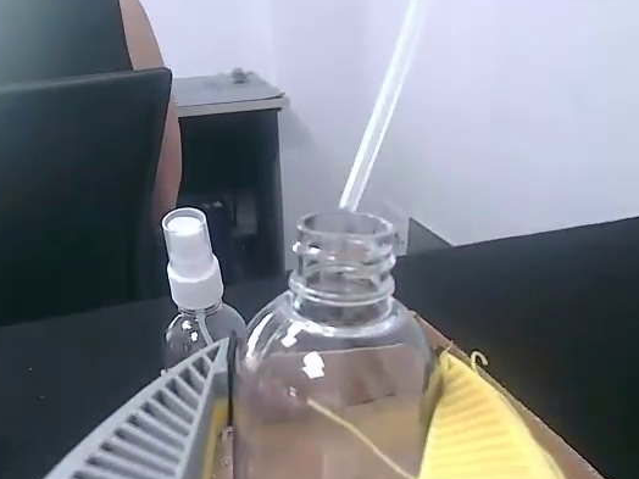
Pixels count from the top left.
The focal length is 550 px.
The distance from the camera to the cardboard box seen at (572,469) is 228 millimeters.
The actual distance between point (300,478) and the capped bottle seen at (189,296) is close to 145 millimeters.
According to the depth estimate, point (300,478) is 102 millimeters from the camera.
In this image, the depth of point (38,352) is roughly 406 millimeters.
